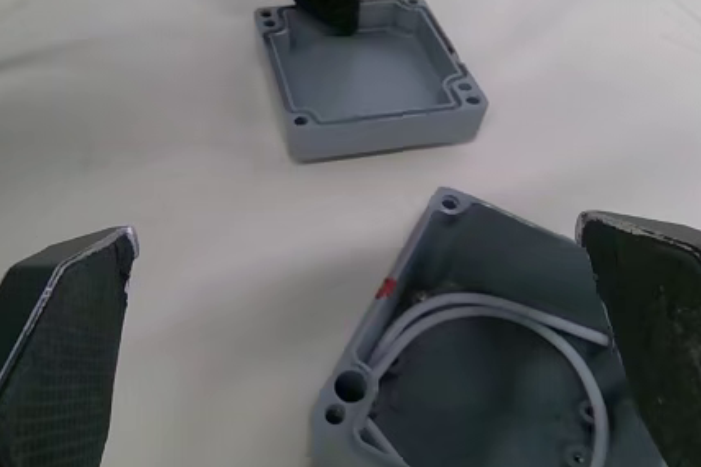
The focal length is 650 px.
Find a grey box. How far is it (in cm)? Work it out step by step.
Location: (384, 89)
Opposite edges: (275, 86), (464, 63)
Size in the image = √((464 - 275)² + (86 - 63)²) = 190 px
True size ≈ 7.4 cm
Depth = focal length × true size / size in the image = 650 × 7.4 / 190 = 25.3 cm
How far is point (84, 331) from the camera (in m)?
0.081
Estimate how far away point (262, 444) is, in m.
0.174
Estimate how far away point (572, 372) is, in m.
0.184
